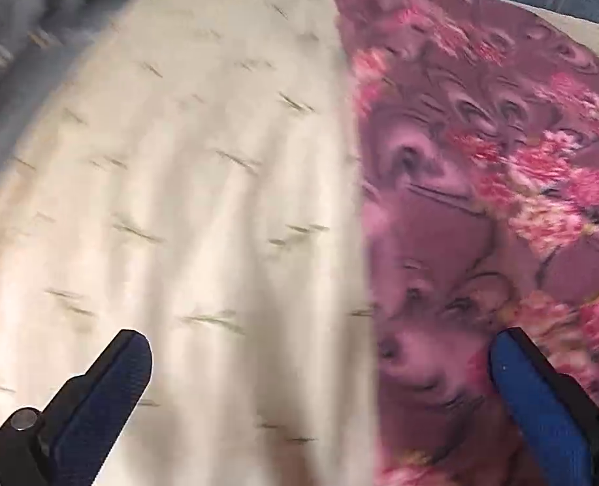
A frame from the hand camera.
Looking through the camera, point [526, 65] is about 18.0 cm away.
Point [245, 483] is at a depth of 13.0 cm.
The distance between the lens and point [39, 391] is 14.3 cm.
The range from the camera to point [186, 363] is 15.3 cm.
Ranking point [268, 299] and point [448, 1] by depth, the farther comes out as point [448, 1].
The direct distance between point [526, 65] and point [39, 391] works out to 29.4 cm.
